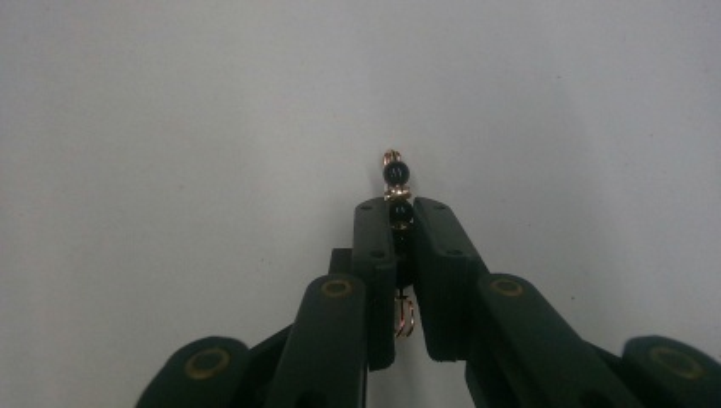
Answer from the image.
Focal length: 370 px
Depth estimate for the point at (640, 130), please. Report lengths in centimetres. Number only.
12.0
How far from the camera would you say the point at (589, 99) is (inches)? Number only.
4.8
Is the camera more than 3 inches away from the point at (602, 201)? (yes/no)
Yes.
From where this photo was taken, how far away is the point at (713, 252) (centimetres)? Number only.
11.4
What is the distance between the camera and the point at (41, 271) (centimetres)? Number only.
11.0
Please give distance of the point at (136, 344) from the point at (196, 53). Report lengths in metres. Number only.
0.093
